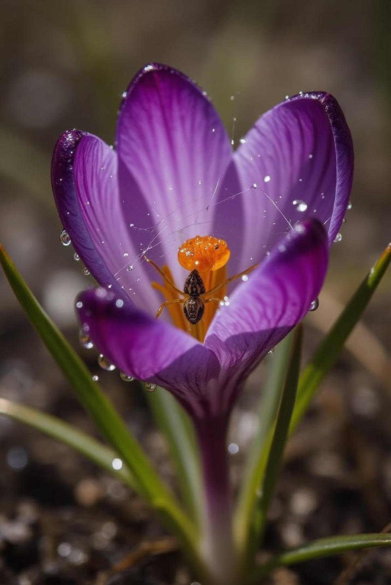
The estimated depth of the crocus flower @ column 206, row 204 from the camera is 16.2 cm.
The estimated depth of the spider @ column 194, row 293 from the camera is 15.5 cm.
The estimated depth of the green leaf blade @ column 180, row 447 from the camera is 18.0 cm.
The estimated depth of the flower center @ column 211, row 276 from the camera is 16.1 cm.
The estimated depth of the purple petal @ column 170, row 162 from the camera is 16.1 cm.
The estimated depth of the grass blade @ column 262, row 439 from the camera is 17.8 cm.
